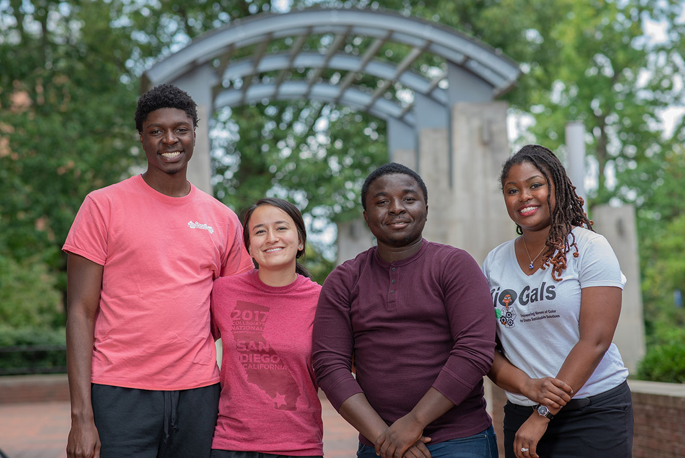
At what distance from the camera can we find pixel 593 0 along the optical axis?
26.6 metres

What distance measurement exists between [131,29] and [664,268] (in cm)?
1839

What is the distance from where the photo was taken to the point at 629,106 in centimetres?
2541

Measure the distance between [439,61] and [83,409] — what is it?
45.3 ft

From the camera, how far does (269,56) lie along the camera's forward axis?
1020cm

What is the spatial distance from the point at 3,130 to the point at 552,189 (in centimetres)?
1358

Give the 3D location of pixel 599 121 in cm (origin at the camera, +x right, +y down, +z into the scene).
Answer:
(953, -398, 2652)

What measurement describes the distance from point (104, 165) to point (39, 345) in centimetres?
372

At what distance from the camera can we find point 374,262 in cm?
289

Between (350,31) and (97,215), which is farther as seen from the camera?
(350,31)

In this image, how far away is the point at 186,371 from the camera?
9.36 feet

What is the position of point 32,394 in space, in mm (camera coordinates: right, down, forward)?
(-5274, 2814, 12156)

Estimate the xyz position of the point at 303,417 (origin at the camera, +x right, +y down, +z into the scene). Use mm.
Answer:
(-156, 762, 2885)

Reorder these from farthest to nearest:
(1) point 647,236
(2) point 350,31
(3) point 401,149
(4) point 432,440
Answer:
(1) point 647,236 > (3) point 401,149 > (2) point 350,31 > (4) point 432,440

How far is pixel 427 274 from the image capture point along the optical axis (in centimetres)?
273

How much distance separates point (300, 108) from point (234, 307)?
12.8m

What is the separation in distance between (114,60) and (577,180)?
13.0m

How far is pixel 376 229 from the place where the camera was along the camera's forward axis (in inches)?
110

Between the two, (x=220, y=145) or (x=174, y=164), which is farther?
(x=220, y=145)

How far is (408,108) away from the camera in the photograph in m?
11.8

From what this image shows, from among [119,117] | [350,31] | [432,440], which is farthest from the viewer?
[119,117]

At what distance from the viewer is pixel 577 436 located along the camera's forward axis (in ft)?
8.80

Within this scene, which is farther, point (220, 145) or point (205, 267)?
point (220, 145)
